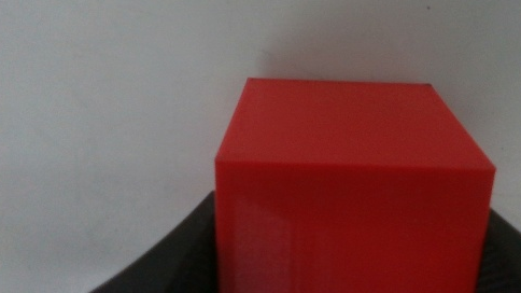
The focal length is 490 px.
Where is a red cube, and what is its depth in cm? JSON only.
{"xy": [356, 169], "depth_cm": 8.1}
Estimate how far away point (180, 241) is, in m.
0.09
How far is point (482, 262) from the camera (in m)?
0.10
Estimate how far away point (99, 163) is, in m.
0.14
